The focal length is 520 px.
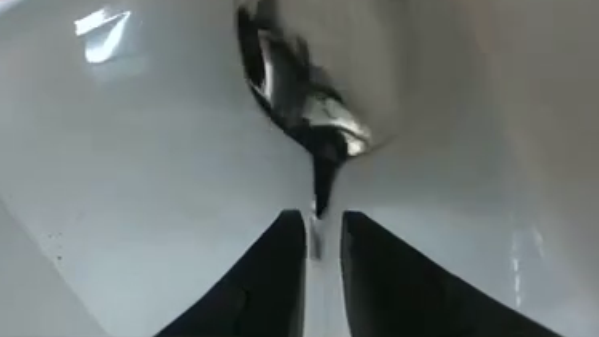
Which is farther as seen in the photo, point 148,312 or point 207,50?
point 148,312

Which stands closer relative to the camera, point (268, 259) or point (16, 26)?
point (268, 259)

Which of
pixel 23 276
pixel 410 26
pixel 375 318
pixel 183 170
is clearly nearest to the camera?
pixel 375 318

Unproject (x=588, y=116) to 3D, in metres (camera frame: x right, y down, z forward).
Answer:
(0.061, -0.011, 0.111)

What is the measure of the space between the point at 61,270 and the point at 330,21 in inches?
4.21

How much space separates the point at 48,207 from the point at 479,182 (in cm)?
11.1

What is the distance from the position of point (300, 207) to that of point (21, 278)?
3.49 inches

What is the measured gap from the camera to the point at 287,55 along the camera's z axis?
108 mm

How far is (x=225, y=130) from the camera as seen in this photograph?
121 mm

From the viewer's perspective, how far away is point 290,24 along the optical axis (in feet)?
0.35

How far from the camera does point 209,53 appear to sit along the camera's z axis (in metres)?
0.11

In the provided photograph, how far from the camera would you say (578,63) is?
0.11 metres

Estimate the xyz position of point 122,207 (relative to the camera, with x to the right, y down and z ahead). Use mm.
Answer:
(-47, 10, 136)

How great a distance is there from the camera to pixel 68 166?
131mm

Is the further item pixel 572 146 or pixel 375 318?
pixel 572 146

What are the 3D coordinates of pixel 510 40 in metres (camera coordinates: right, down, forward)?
(0.042, -0.026, 0.104)

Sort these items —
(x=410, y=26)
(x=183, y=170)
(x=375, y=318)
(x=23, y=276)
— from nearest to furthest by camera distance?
1. (x=375, y=318)
2. (x=410, y=26)
3. (x=183, y=170)
4. (x=23, y=276)

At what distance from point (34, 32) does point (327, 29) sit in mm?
68

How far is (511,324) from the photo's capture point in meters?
0.06

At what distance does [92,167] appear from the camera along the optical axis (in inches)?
5.16

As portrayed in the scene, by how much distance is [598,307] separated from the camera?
138 millimetres

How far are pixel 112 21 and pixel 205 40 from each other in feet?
0.07

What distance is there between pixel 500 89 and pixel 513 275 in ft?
0.17
